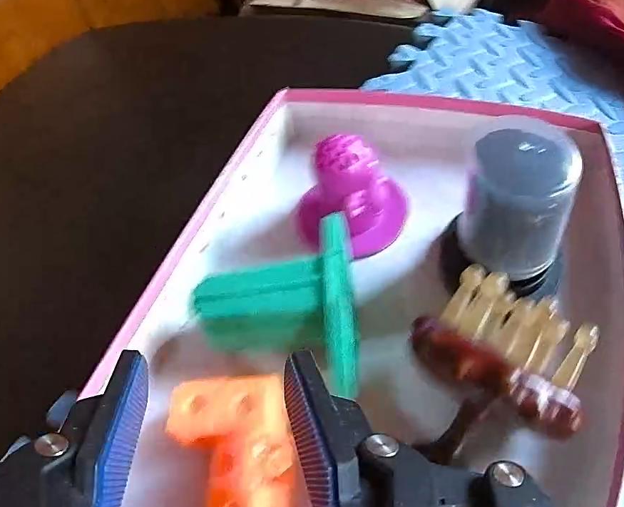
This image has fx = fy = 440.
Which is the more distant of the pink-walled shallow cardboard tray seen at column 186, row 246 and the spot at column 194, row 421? The pink-walled shallow cardboard tray seen at column 186, row 246
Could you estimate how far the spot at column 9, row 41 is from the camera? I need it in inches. Approx. 24.9 inches
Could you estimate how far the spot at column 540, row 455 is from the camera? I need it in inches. Approx. 5.1 inches
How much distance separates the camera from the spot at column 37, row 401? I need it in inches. Approx. 7.6 inches
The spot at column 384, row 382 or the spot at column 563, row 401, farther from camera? The spot at column 384, row 382
